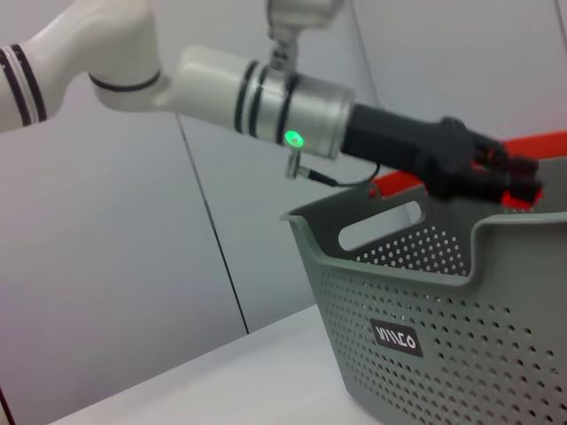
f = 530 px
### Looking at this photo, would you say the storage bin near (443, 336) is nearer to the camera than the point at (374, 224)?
yes

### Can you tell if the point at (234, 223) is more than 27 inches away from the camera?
yes

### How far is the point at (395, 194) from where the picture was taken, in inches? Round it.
23

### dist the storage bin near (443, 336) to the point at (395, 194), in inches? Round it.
11

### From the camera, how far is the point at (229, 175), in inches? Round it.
34

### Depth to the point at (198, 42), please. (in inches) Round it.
33

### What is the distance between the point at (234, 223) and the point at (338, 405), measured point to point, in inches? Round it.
17

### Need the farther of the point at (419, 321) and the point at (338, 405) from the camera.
point at (338, 405)

